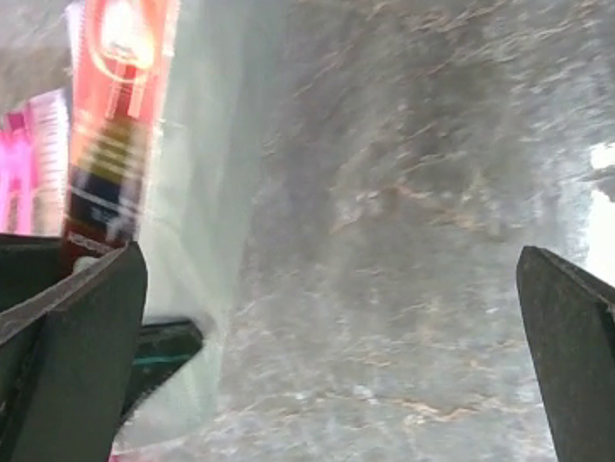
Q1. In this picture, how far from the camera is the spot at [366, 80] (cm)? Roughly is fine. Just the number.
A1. 27

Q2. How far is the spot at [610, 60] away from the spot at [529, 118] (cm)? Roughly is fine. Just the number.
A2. 3

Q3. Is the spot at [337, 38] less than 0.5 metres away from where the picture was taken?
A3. Yes.

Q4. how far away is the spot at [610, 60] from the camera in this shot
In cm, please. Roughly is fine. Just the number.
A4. 20

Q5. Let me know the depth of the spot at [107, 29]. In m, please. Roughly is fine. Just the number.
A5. 0.20

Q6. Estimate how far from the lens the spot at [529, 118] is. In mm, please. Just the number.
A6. 217

